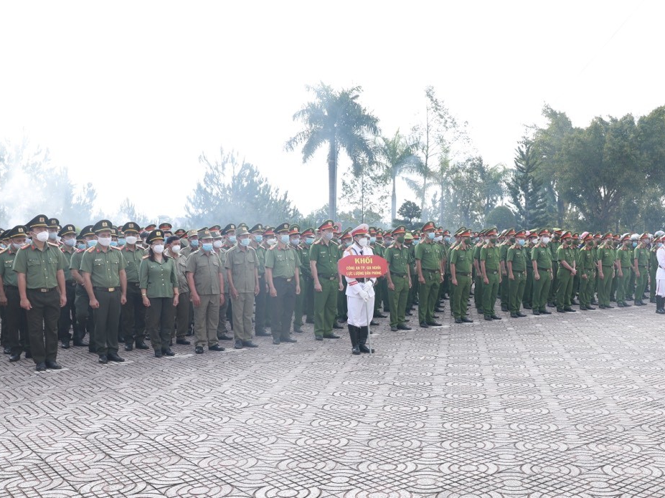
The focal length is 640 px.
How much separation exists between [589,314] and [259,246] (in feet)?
24.9

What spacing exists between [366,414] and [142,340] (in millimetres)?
5501

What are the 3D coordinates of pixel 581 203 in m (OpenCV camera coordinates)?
(15.51, -2.82, 39.17)

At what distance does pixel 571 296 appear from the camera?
14.9 m

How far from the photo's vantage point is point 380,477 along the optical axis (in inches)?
164

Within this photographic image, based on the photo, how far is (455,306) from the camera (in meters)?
12.7

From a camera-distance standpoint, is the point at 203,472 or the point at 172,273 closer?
the point at 203,472

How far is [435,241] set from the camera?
515 inches

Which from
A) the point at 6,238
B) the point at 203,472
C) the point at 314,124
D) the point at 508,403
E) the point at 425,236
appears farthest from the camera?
the point at 314,124

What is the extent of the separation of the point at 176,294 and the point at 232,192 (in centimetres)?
3553

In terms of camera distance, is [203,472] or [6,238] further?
[6,238]

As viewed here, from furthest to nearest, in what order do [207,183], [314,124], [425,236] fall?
1. [207,183]
2. [314,124]
3. [425,236]

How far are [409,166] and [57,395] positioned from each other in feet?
115

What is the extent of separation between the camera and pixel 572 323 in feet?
40.1

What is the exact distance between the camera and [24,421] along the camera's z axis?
575 centimetres

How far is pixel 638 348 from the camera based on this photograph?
8986mm

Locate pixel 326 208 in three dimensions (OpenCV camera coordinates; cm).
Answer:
(-44, -292, 4704)

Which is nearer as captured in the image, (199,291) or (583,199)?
(199,291)

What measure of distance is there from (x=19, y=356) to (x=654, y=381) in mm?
8176

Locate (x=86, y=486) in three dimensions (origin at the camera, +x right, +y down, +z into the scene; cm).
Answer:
(-154, 149, 417)

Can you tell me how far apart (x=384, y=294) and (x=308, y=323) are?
2137 mm

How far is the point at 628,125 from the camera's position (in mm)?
35473

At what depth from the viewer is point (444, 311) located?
48.7 feet
